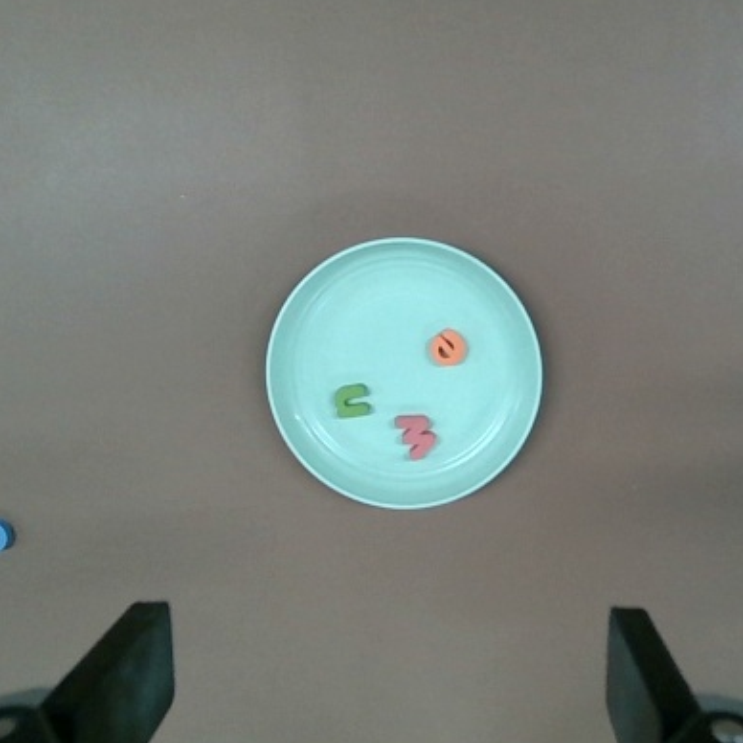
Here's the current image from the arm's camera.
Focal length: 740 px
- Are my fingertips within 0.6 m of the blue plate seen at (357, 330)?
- yep
